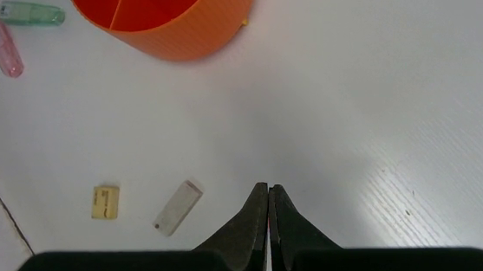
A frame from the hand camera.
depth at the yellowish square block: 34 cm
